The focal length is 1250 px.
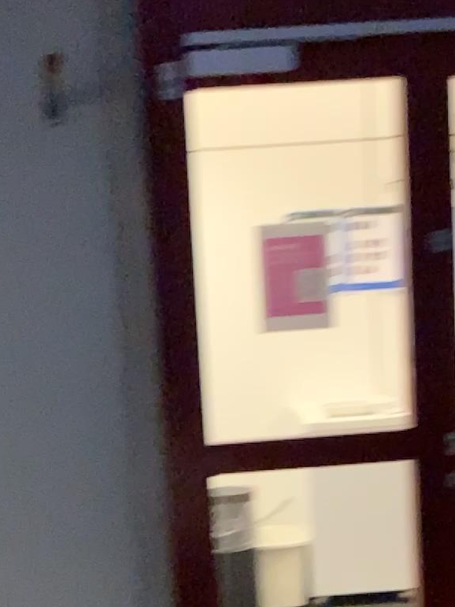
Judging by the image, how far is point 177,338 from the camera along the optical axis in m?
3.35

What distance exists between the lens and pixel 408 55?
3.43 m

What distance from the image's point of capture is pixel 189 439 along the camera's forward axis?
11.1 ft

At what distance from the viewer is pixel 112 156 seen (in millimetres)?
3256

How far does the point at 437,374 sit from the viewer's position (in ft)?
11.4

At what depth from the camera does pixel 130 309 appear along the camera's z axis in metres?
3.27

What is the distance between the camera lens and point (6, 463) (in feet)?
10.6

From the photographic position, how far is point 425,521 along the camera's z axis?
3500 mm

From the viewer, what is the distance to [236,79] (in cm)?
336

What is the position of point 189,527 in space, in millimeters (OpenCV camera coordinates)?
(-103, 608, 3358)
